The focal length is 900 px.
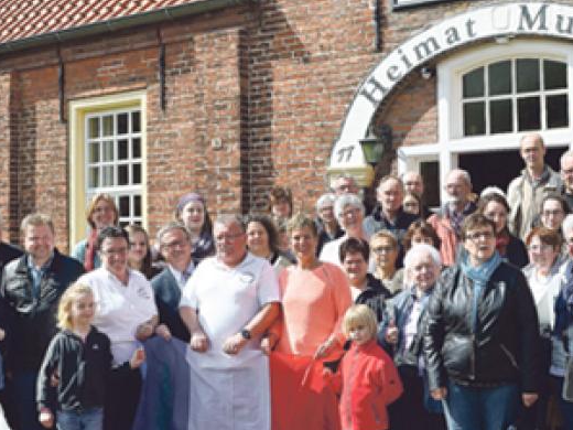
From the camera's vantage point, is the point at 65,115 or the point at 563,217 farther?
the point at 65,115

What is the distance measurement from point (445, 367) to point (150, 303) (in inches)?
81.3

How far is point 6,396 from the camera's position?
647 cm

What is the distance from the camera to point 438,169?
960cm

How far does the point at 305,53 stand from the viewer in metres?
10.2

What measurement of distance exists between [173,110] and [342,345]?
6090 mm

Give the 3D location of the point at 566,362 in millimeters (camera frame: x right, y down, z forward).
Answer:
(1626, 853, 5205)

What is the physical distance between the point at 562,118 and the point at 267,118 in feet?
11.1

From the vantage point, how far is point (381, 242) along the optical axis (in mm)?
6125

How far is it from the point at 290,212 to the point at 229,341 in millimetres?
2243

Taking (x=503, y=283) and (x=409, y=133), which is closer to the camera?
(x=503, y=283)

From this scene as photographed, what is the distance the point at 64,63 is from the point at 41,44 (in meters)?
0.44

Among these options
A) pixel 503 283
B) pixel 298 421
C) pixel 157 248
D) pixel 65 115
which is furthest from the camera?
pixel 65 115

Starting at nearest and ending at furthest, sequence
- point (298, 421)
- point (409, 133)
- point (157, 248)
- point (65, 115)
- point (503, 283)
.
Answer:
point (503, 283) → point (298, 421) → point (157, 248) → point (409, 133) → point (65, 115)

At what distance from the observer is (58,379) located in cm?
559

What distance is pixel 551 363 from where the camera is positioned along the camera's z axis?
5.44 metres

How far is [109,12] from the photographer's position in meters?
11.9

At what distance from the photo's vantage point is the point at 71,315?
5624 millimetres

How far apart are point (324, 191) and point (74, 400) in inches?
195

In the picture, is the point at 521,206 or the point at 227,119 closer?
the point at 521,206

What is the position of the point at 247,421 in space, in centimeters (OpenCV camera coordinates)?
(-27, 143, 622)

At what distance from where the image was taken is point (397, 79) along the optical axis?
31.1ft

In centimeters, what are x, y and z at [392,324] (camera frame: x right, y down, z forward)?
(70, 72, 591)
